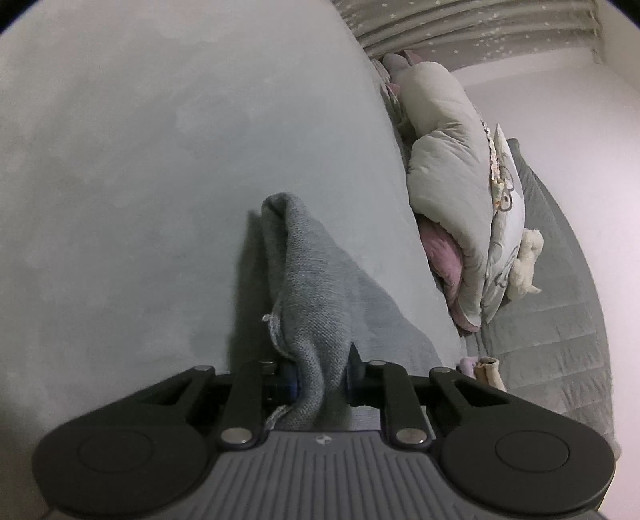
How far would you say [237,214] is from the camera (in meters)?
0.158

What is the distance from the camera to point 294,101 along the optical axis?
26.3cm

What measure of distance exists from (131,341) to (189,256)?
4.8cm

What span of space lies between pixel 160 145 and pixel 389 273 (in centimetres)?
32.2

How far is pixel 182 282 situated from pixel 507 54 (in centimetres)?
288.3

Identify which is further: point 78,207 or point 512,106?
point 512,106

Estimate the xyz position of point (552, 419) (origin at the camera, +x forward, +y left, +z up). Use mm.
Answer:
(54, -61, -37)

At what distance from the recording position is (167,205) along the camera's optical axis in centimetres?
11.7

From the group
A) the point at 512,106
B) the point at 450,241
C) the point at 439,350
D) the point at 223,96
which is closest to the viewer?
the point at 223,96

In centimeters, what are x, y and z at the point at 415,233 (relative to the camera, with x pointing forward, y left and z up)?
(66.0, -21.4, 10.1)

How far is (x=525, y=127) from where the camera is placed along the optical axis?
60.50 inches

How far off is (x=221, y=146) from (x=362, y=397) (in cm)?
15.2

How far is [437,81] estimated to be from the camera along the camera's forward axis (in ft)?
2.726

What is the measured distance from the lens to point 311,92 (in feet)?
1.022

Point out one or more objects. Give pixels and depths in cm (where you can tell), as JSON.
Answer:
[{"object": "pale grey bedsheet", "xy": [140, 159], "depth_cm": 10.6}, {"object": "pink cushion", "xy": [440, 248], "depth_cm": 69.0}, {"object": "small white plush toy", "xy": [527, 260], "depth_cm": 89.3}, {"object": "bundled light grey duvet", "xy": [444, 159], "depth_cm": 70.3}, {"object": "grey knit garment", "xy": [308, 288], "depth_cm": 13.8}, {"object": "star-patterned curtain", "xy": [480, 28]}]

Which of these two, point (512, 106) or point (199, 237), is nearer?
point (199, 237)

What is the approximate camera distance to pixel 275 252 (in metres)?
0.159

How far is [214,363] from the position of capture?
12.1cm
